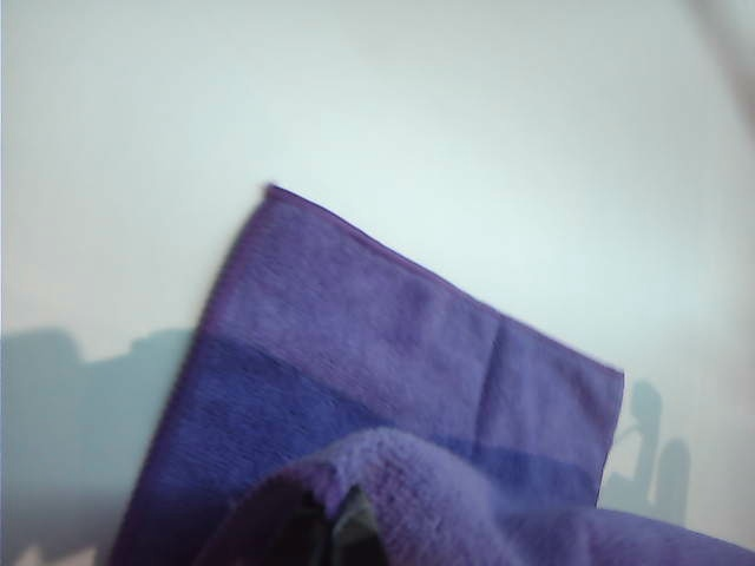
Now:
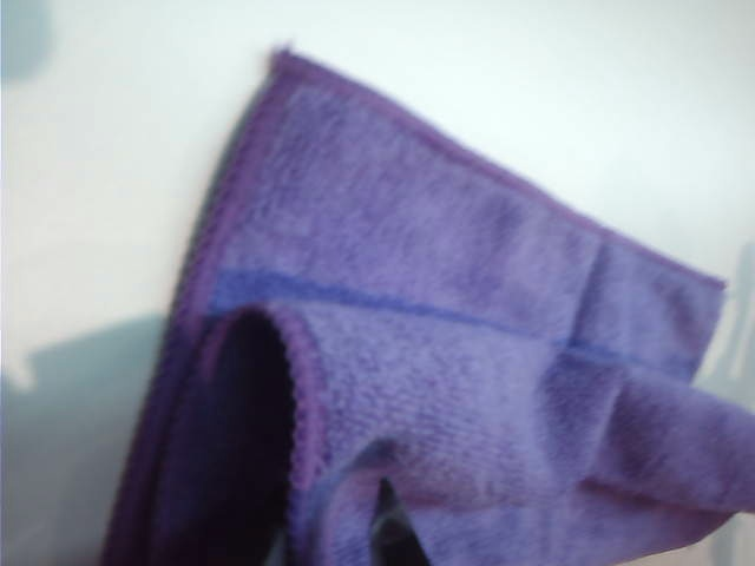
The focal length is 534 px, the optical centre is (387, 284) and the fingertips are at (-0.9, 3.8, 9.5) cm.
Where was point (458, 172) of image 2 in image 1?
[381, 261]
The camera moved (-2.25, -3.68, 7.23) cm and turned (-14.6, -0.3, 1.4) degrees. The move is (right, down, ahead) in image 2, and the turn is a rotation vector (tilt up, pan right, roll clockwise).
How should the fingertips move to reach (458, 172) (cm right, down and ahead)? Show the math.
In image 1: (381, 261)
Lens distortion: small
With the camera's turn undone = (381, 261) rotated by (14.6, 0.3, -1.4) degrees = (381, 120)
Parallax in x = 381 − 458 = -77 px
Pixels from centre = 381 − 387 = -6 px
Depth = (focal length × move right − pixels from centre × move ahead) / parallax = (534 × (-2.25) − (-6) × 7.23) / (-77) = (-1201.5 − (-43.38)) / (-77) = -1158.12 / (-77) = 15.0 cm
Right of the camera = (x − centre x) × depth / focal length = (458 − 387) × 15.0 / 534 = 2.0 cm
Down from the camera = (y − centre y) × depth / focal length = (172 − 284) × 15.0 / 534 = -3.1 cm
From the fingertips = (right, down, depth) − fingertips = (2.0, -3.1, 15.0) − (-0.9, 3.8, 9.5) = (2.9, -6.9, 5.5) cm
Would closing now pinch that exact spot? no
